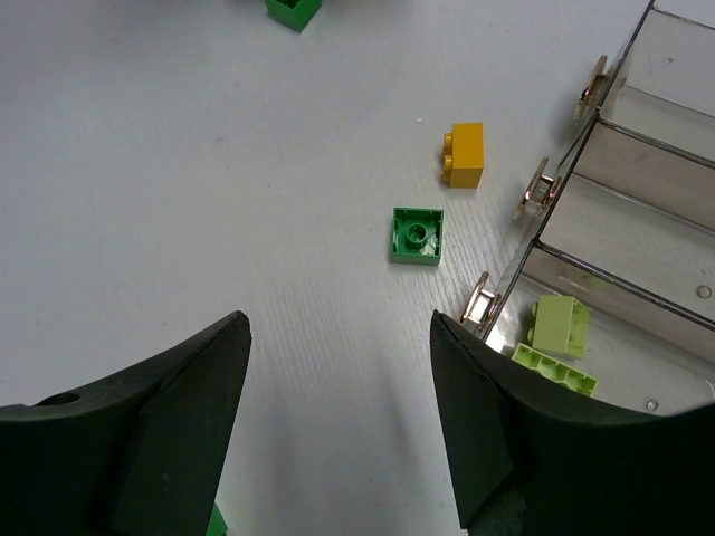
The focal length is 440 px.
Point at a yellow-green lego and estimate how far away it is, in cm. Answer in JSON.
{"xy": [560, 329], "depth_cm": 24.0}
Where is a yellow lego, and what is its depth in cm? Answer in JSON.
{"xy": [463, 155], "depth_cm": 27.5}
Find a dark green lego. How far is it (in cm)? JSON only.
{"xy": [294, 19], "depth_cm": 33.4}
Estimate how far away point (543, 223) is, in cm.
22.1
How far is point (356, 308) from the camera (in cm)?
29.3
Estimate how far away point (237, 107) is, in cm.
34.0
